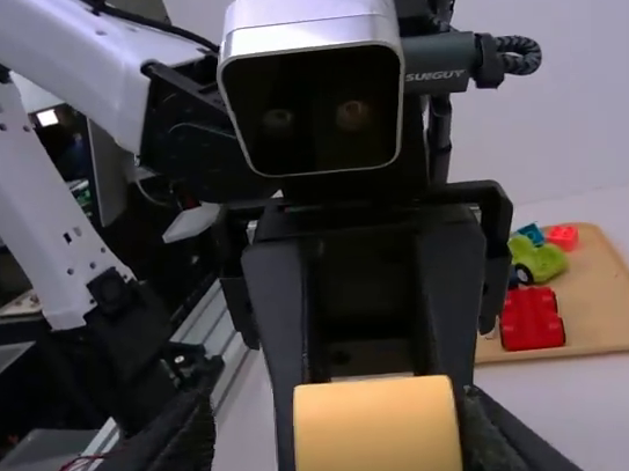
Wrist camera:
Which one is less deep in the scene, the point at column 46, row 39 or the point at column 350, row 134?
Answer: The point at column 350, row 134.
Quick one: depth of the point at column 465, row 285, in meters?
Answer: About 0.123 m.
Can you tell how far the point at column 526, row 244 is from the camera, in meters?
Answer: About 0.583 m.
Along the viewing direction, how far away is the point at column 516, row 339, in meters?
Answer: About 0.452 m.
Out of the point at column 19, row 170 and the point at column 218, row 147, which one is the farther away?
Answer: The point at column 19, row 170.
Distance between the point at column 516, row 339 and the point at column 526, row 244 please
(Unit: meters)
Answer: About 0.177 m.
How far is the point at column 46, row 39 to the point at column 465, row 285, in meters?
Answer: About 0.250 m.
